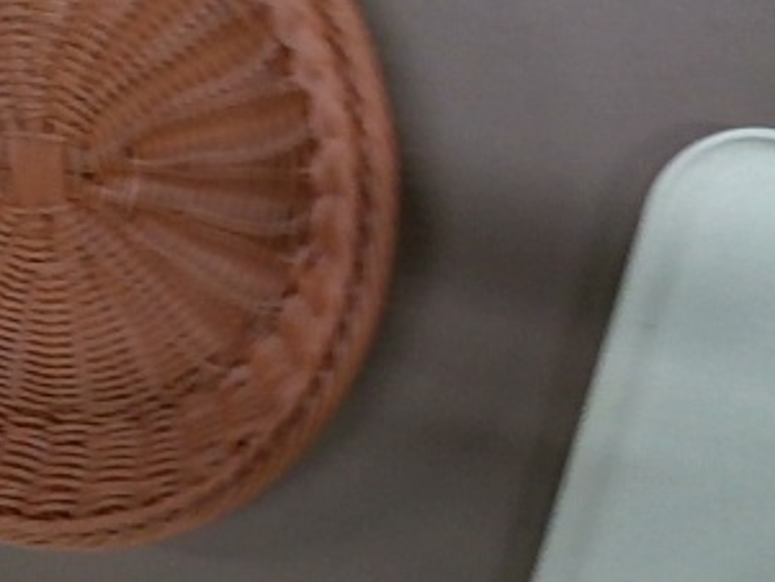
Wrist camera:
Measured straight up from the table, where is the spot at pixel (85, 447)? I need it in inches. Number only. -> 0.9
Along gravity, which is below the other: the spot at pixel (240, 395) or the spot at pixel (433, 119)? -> spot at pixel (433, 119)
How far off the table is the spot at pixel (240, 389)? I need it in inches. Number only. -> 1.0
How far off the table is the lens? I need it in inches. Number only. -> 15.0
